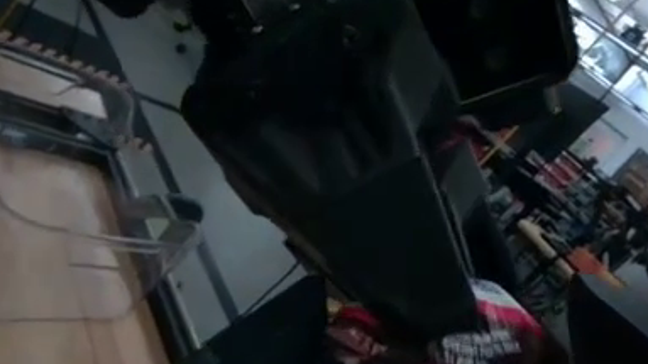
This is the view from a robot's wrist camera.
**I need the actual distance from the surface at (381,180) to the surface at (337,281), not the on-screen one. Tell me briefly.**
They're about 1 inch apart.

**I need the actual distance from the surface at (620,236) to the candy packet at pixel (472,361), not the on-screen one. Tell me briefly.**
They're about 128 inches apart.

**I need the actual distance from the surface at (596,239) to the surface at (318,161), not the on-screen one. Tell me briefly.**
They're about 125 inches apart.

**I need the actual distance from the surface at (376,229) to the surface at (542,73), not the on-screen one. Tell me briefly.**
They're about 4 inches apart.

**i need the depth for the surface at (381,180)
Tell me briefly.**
That's 4 inches.

